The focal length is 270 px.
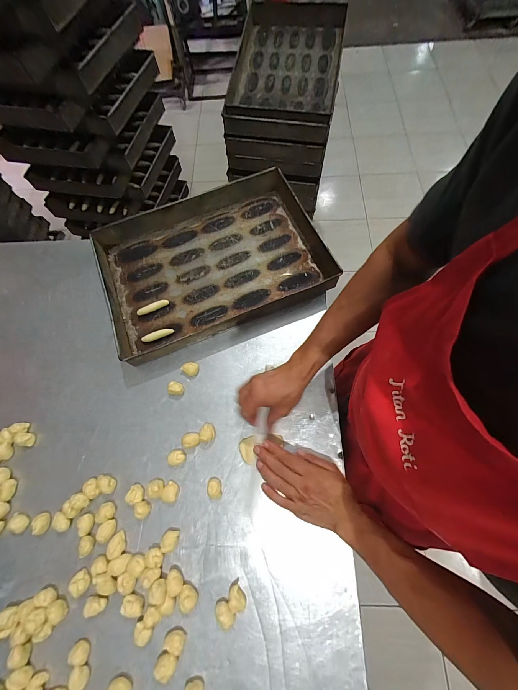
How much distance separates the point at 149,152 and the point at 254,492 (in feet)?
4.193

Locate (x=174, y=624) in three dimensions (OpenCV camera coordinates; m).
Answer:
(-0.136, 0.451, 0.438)

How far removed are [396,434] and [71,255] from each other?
2.745 feet

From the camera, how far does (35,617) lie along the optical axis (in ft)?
1.417

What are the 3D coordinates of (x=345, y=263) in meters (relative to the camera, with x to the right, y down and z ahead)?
(0.553, -0.521, 1.736)

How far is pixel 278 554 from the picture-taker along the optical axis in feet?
1.552

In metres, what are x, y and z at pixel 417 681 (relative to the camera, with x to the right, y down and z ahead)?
(0.604, 1.280, 1.033)

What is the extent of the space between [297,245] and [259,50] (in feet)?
2.998

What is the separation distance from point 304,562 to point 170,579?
22.6 cm

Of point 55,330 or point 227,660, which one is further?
point 55,330

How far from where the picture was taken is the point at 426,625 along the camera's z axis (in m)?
0.314

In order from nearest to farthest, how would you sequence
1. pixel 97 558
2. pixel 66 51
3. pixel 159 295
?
pixel 97 558 < pixel 159 295 < pixel 66 51

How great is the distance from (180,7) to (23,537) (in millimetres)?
2939

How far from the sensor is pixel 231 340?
0.617 m

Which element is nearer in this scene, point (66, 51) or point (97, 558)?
point (97, 558)

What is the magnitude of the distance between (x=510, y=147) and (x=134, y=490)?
65.0cm

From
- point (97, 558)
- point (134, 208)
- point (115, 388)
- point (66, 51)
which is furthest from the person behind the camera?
point (134, 208)

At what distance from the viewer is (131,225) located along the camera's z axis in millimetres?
674

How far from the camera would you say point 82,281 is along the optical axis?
0.707 m

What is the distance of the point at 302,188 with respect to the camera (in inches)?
40.54

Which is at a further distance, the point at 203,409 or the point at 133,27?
the point at 133,27

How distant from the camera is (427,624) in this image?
31.4 centimetres

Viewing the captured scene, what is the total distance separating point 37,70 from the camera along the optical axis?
26.91 inches
